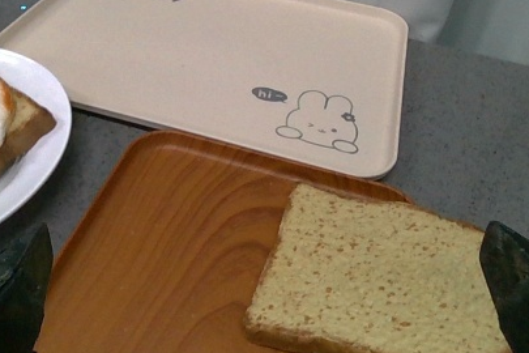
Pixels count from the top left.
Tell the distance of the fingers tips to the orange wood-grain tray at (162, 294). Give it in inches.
approx 9.4 inches
